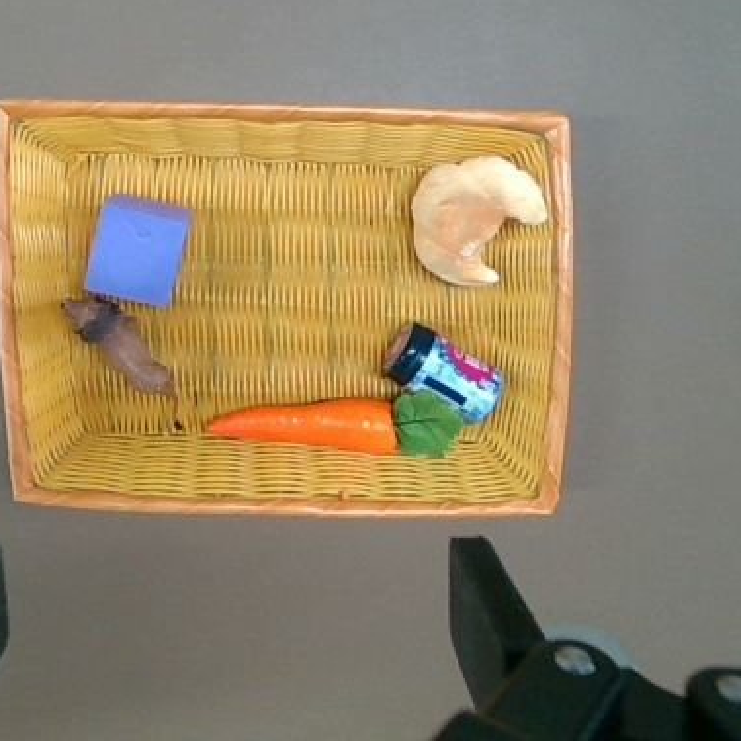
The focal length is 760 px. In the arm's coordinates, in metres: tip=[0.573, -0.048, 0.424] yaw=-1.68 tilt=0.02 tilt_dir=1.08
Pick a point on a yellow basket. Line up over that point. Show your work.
Yellow basket: at (300, 282)
Spot straight below the gripper: (272, 294)
Gap right in the image ≈ 0.021 m
Gap up in the image ≈ 0.009 m
Image right, in the arm's axes = (cos(yaw), sin(yaw)) = (cos(-1.68), sin(-1.68)) = (-0.109, -0.994)
Image up, in the arm's axes = (-sin(yaw), cos(yaw)) = (0.994, -0.109)
Move = gap right × image right + gap up × image up = 0.021 × (-0.109, -0.994) + 0.009 × (0.994, -0.109) = (0.007, -0.022) m
Target = tip + move = (0.573, -0.048) + (0.007, -0.022) = (0.580, -0.070) m
Length of the move = √(0.007² + (-0.022)²) = 0.023 m
Lined up to begin with (within 0.02 m)? 0.023 ≥ 0.02, so no
